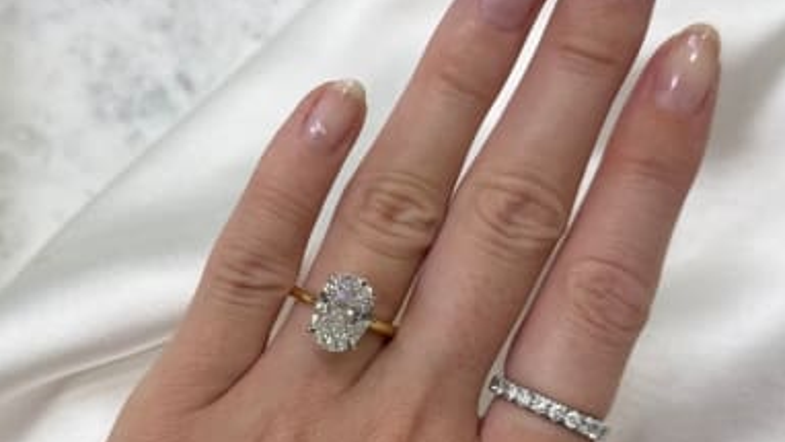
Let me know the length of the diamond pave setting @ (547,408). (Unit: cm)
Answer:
Approximately 2.0 centimeters.
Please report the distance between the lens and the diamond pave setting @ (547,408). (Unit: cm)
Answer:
Approximately 27.4 centimeters.
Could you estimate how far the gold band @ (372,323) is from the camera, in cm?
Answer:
Approximately 27.6 centimeters.
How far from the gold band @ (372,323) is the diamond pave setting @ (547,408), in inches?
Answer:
Approximately 1.2 inches.
